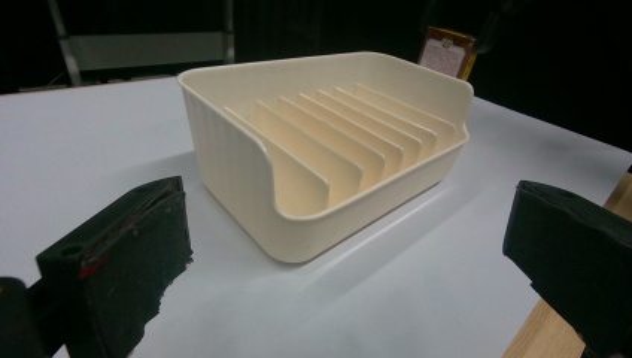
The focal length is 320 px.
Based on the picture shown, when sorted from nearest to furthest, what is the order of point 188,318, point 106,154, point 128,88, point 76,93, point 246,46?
1. point 188,318
2. point 106,154
3. point 76,93
4. point 128,88
5. point 246,46

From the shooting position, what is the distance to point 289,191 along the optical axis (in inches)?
8.78

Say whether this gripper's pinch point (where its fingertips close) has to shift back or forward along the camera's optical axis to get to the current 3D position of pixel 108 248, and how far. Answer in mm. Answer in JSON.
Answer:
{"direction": "back", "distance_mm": 55}

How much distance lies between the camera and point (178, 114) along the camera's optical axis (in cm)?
38.0

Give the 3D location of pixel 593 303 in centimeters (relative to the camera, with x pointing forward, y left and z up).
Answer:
(6.5, -5.7, -2.5)

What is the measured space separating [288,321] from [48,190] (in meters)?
0.216

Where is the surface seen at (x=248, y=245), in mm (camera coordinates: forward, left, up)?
(229, 48, -47)

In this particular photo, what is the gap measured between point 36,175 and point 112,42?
4.833ft

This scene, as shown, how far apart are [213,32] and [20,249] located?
1.646m

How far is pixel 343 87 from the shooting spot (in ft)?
1.149

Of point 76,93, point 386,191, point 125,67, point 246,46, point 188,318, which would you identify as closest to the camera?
point 188,318

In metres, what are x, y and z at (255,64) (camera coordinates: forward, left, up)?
(0.267, 0.050, 0.095)

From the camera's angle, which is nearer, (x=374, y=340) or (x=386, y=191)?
(x=374, y=340)

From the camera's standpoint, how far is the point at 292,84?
11.85 inches

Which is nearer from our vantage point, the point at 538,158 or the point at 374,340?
the point at 374,340

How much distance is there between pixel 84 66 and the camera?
4.649 ft

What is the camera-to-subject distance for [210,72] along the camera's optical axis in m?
0.243

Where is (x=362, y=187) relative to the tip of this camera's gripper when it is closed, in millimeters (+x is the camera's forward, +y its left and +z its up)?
(132, -26, 1)

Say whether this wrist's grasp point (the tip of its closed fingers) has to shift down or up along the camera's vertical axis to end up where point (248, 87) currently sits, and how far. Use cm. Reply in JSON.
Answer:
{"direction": "up", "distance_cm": 8.5}

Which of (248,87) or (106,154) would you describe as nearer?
(248,87)

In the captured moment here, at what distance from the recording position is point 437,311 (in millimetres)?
203

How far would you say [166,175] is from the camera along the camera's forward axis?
283 millimetres

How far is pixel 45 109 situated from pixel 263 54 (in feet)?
6.155

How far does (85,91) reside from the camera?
39.9 cm

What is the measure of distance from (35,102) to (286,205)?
1.119 ft

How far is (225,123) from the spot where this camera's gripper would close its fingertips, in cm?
10.4

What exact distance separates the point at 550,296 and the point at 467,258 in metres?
0.182
